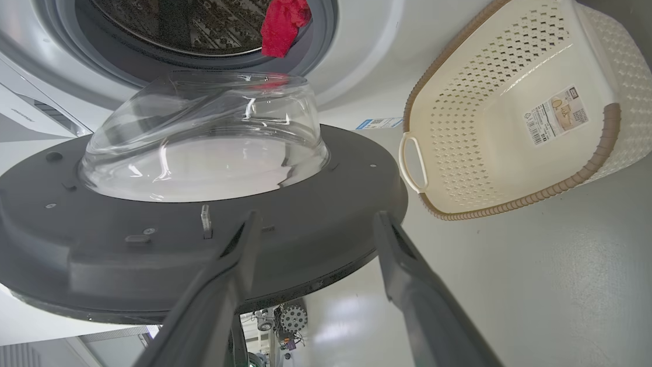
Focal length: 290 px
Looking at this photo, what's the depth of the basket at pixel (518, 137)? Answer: 50.3 cm or so.
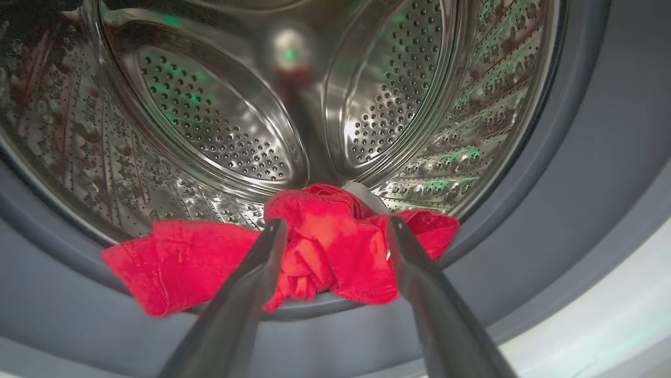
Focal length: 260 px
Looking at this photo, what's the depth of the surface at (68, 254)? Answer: 16.6 cm or so.
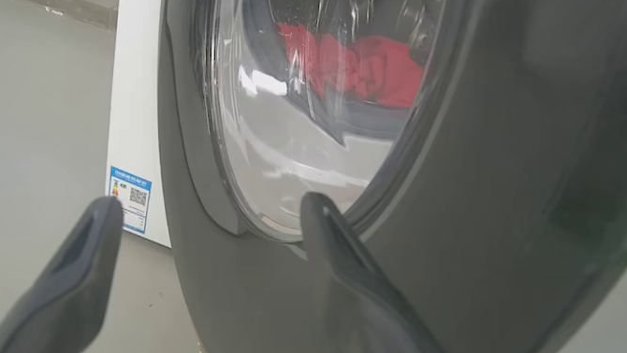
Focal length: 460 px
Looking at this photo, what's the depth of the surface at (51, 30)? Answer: 112.5 cm or so.
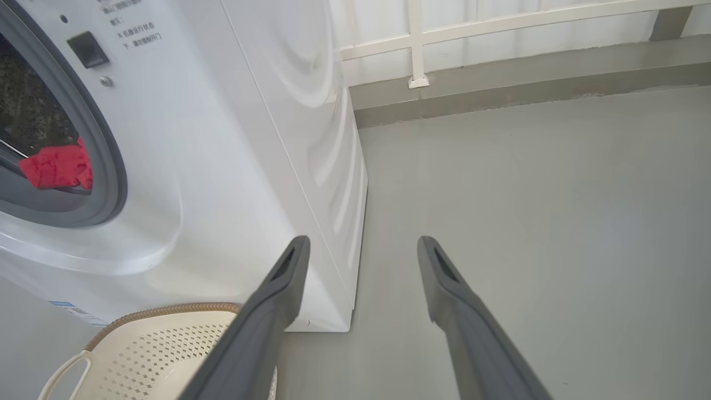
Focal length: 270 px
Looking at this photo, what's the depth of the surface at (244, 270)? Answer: 35.7 cm or so.
